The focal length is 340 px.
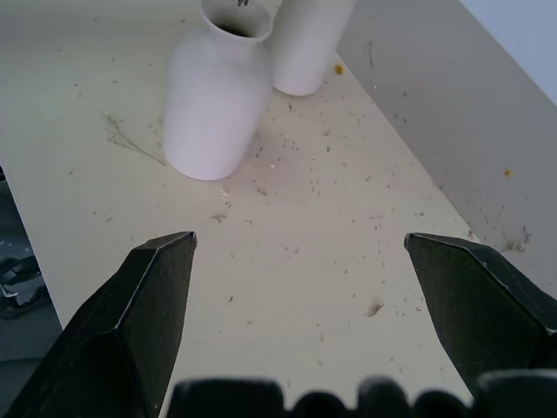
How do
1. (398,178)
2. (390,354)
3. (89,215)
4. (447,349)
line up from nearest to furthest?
(447,349)
(89,215)
(390,354)
(398,178)

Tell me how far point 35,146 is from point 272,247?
0.215 m

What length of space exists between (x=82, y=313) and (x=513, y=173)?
1.936 feet

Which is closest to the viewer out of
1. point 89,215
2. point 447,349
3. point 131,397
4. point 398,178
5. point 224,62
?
point 131,397

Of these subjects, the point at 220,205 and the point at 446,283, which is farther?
the point at 220,205

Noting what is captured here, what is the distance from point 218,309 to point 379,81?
0.391 m

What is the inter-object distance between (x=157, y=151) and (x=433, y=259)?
0.278m

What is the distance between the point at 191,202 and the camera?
11.99 inches

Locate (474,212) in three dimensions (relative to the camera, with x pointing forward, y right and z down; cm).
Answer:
(43.7, 25.6, 0.5)

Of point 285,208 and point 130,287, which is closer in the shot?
point 130,287

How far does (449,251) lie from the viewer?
8.3cm

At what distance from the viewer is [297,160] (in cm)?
36.9

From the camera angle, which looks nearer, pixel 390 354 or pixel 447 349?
pixel 447 349

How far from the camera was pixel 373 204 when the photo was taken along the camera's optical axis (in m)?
0.380

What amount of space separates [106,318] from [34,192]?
255 millimetres

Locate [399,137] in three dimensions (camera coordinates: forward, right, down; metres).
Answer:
(0.449, 0.164, -0.093)

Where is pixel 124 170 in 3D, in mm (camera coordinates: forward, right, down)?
(295, -129, -33)

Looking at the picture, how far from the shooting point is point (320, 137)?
396mm

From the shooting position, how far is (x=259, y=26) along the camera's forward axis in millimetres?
228

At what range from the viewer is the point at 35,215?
25.3 cm

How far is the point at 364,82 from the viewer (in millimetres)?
475

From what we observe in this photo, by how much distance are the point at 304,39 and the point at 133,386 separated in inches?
13.67

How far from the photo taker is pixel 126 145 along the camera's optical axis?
12.04 inches
